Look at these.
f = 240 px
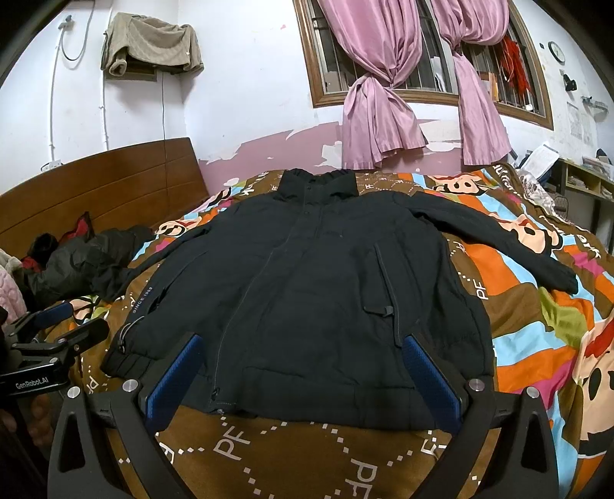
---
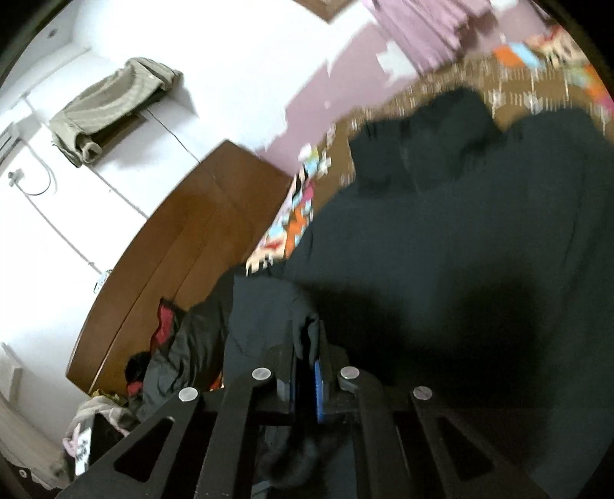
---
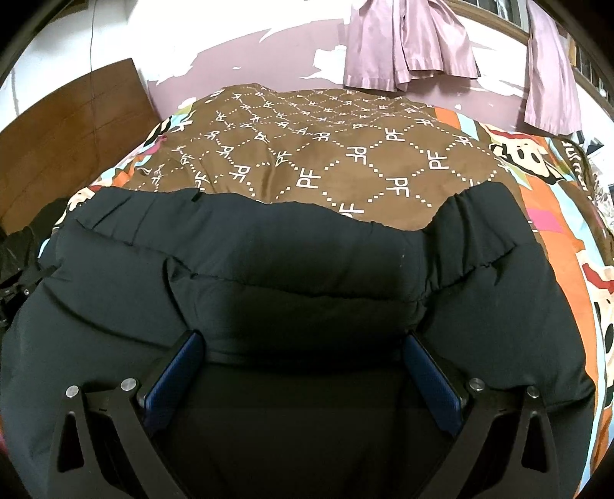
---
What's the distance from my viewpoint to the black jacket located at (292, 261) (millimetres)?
119 millimeters.

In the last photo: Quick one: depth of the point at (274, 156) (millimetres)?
282 millimeters.

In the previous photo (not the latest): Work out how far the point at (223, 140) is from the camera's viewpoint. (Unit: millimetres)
1011 millimeters.

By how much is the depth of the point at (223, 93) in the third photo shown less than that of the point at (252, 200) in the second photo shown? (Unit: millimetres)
520 millimeters.

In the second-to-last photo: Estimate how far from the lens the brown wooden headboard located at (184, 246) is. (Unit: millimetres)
851 millimeters.

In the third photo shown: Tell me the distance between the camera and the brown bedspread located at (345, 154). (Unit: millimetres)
253 millimeters.

